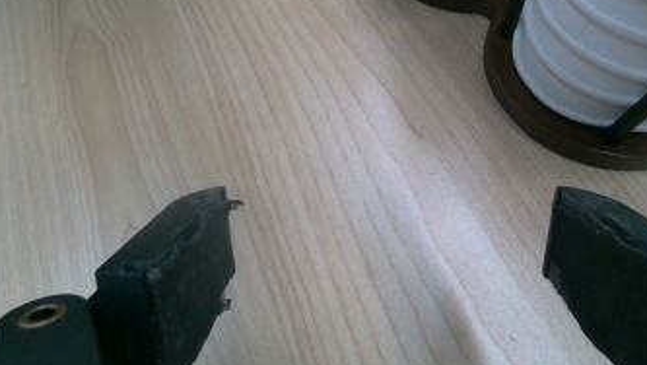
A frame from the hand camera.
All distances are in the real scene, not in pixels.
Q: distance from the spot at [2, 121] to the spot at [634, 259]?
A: Roughly 25.7 cm
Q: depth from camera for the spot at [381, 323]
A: Roughly 15.0 cm
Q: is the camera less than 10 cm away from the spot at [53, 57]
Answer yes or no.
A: No
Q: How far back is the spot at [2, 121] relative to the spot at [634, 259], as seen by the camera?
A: Roughly 14.7 cm
